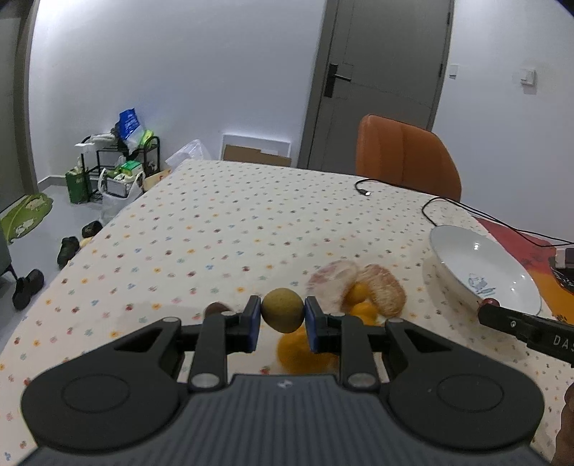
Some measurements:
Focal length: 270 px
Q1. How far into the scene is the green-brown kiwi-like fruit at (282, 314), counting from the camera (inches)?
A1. 5.2 in.

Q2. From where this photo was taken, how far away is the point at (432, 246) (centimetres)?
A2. 29.8 cm.

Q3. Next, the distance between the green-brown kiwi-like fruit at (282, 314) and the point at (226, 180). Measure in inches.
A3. 14.9 in.

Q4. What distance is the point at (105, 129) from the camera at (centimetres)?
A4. 156.4 cm.

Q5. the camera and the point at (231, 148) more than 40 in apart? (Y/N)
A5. Y.

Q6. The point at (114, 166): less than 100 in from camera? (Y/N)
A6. Y.

